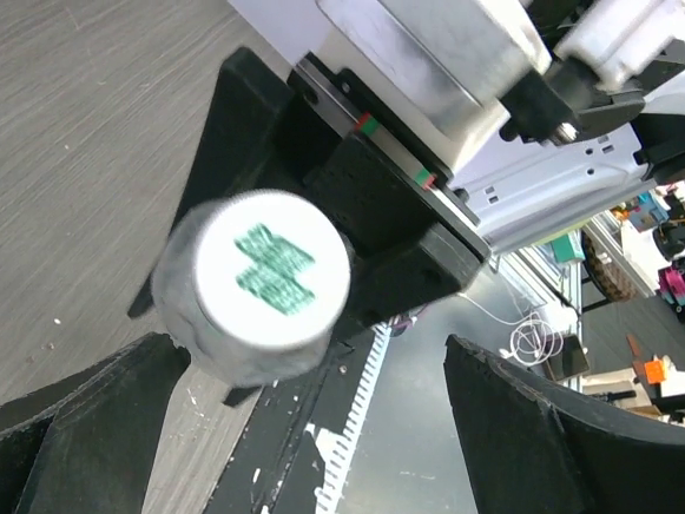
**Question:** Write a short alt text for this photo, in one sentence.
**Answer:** Robot gripper view of a white-topped container with a green mark beside black machinery.

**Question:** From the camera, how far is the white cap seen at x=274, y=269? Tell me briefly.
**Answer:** Looking through the camera, the white cap seen at x=274, y=269 is about 0.085 m away.

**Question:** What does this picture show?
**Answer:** Two dark gripper fingers are spread open near a round container with a white, green-marked top, which sits against a black bracket-like part of some machinery, with a cluttered work area in the background.

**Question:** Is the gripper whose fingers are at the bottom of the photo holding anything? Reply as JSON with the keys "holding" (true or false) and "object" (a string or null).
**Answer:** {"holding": false, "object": null}

